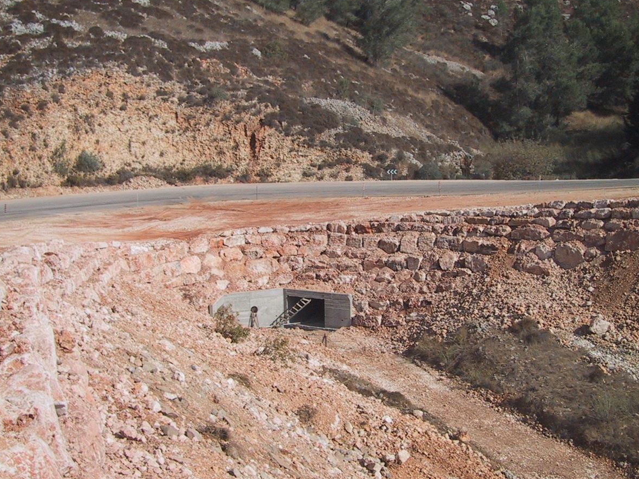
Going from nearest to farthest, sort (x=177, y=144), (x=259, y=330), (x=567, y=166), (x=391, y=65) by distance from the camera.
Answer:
(x=259, y=330) < (x=177, y=144) < (x=567, y=166) < (x=391, y=65)

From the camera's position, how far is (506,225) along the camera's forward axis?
18.6 m

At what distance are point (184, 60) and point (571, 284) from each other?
3107 centimetres

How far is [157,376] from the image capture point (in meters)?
9.59

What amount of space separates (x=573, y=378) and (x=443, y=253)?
5.62 m

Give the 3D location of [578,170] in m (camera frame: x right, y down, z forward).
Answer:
(17.66, -4.71, 48.05)

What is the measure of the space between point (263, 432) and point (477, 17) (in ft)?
230

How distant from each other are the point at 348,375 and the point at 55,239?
8313mm

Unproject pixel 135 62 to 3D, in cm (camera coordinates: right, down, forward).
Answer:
(-1037, -997, 3977)

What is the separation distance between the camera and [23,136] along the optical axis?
33.7m

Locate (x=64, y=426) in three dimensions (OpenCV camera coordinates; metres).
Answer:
(-2.38, 1.75, 6.60)

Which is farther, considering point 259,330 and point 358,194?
point 358,194

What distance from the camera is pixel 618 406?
41.8 ft

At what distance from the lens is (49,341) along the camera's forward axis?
7903 mm

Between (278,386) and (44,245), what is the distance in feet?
18.2

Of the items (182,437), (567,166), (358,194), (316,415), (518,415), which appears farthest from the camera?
(567,166)

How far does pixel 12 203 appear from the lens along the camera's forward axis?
26.8 meters

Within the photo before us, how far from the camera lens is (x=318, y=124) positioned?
4099cm

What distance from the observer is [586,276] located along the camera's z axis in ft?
54.7

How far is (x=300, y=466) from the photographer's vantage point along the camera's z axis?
908cm

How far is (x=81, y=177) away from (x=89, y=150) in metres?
2.01

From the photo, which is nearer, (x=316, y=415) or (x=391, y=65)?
(x=316, y=415)

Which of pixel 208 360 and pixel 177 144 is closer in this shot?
pixel 208 360
